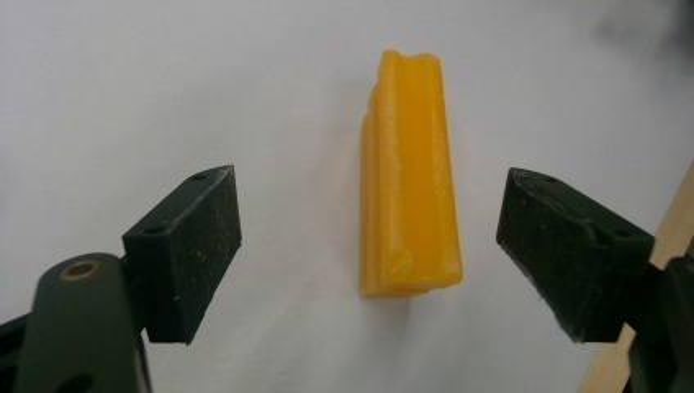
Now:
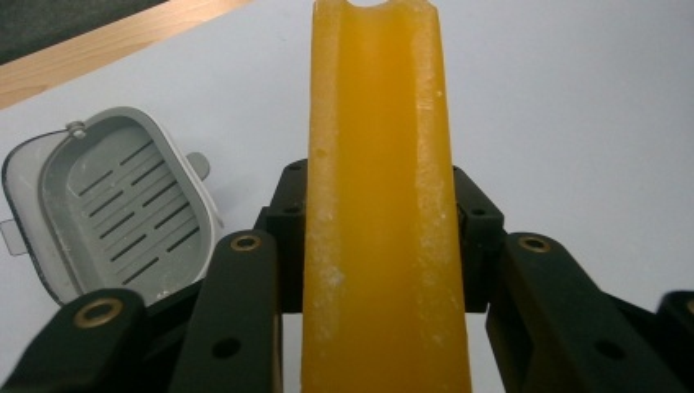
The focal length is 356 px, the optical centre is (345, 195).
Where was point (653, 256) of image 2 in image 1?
[480, 125]
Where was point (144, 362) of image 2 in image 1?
on the gripper
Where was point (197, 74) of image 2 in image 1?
out of view
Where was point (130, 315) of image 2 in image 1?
on the gripper
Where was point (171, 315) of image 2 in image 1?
on the gripper
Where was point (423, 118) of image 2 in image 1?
moved
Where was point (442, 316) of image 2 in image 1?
moved
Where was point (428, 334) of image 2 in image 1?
moved
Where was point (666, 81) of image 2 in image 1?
out of view
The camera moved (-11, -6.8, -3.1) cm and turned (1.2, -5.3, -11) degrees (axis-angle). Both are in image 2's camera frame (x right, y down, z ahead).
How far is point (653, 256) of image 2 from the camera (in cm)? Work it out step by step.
In image 1: (480, 125)
Lens distortion: small
With the camera's turn undone = (480, 125) rotated by (-1.2, 5.3, 11) degrees = (529, 161)
Shift in x = 529 - 653 = -124 px
Pixels from centre = 529 - 345 = 184 px
Depth = (focal length * move right - pixels from centre * move ahead) / shift = (356 * (-11) - 184 * (-3.1)) / (-124) = (-3916 - (-570.4)) / (-124) = -3345.6 / (-124) = 27.0 cm
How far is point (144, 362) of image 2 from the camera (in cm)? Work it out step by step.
In image 1: it moves with the camera, so can't triangulate
Depth: about 6.0 cm
